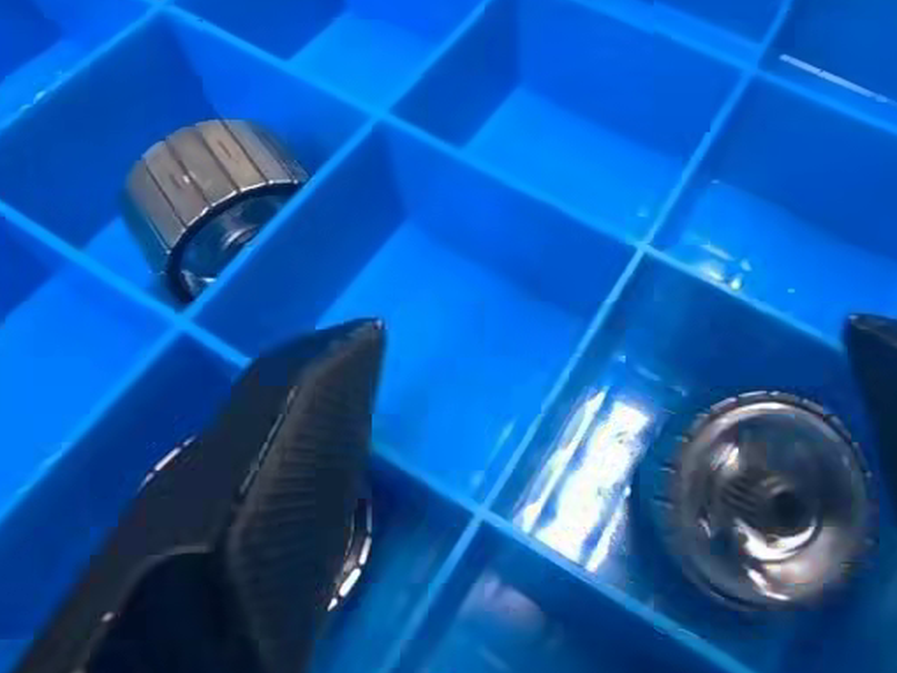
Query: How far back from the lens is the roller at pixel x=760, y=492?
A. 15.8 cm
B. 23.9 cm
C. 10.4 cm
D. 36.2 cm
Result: C
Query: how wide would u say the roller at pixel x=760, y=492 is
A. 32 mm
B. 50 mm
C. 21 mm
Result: A
